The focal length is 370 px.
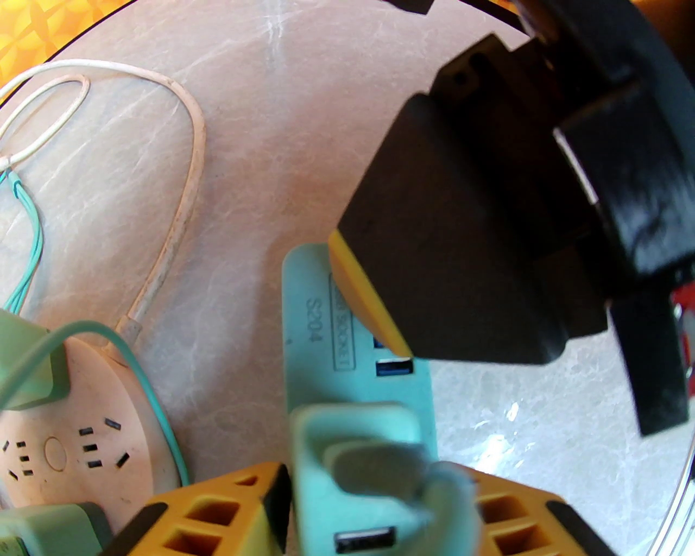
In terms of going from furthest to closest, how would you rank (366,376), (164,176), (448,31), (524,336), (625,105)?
(448,31) > (164,176) > (366,376) > (524,336) > (625,105)

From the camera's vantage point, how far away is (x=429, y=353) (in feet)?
0.266

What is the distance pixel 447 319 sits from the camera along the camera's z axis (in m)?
0.074

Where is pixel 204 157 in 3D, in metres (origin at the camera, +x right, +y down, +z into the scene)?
(-0.076, -0.071, 0.176)

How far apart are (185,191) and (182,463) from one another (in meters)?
0.118

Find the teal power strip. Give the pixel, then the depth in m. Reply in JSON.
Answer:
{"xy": [309, 304], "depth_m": 0.121}

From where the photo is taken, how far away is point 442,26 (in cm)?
25.2

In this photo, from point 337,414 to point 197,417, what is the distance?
0.077 meters

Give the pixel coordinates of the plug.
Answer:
(352, 435)

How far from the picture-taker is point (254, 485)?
0.240 ft

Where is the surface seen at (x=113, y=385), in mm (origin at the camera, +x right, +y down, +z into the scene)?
(-83, 34, 106)

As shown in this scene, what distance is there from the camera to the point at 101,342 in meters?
0.125

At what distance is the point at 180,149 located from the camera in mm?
177

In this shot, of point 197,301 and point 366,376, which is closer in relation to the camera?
point 366,376

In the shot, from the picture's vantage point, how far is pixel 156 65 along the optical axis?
0.206 m

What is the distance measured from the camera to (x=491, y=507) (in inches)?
2.58

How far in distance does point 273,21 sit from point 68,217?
0.220 metres

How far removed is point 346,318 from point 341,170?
0.299 feet

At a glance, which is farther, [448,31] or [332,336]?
[448,31]
